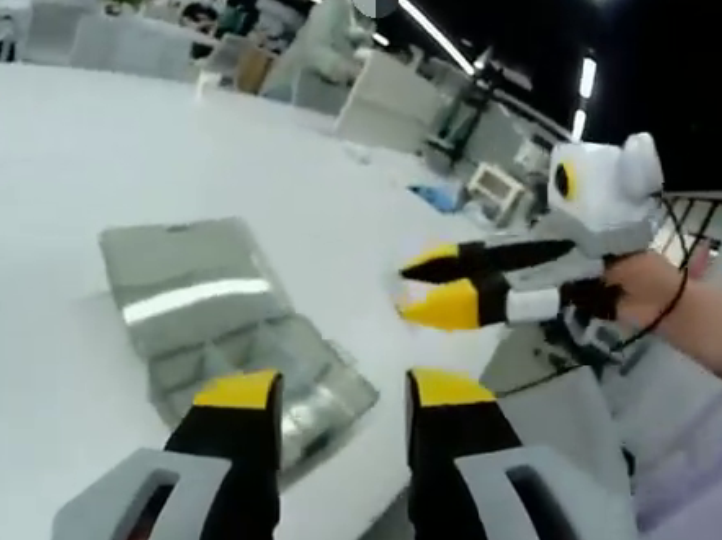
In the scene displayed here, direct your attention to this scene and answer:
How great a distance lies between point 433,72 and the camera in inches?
180.90

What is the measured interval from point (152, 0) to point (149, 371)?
138.07 inches

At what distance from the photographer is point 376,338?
0.44 metres

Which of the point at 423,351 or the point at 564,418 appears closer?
the point at 564,418

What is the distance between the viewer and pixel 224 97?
1.05 metres

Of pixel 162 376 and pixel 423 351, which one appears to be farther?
pixel 423 351

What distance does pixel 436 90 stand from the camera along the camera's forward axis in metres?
1.48

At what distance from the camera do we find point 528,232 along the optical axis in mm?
257

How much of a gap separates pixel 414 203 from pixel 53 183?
916mm

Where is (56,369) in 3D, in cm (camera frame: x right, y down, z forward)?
(-23.5, 9.0, 18.7)

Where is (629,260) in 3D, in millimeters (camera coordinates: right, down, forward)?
(187, 0, 189)

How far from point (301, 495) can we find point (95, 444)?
0.16 meters

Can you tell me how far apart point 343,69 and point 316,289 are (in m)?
1.33

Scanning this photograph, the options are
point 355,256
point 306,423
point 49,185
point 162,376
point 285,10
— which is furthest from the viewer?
point 285,10

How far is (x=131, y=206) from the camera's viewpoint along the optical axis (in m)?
0.38

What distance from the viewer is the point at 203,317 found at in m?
0.28

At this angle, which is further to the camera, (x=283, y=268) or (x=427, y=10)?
(x=427, y=10)

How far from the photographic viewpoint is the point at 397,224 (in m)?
0.81

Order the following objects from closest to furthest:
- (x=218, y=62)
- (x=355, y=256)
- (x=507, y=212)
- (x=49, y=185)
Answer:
1. (x=49, y=185)
2. (x=355, y=256)
3. (x=507, y=212)
4. (x=218, y=62)

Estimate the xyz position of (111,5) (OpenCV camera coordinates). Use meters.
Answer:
(-2.057, -2.127, 1.669)

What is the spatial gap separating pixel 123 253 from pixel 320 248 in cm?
33.5

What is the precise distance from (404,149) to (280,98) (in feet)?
2.18

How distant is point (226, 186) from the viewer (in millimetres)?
553
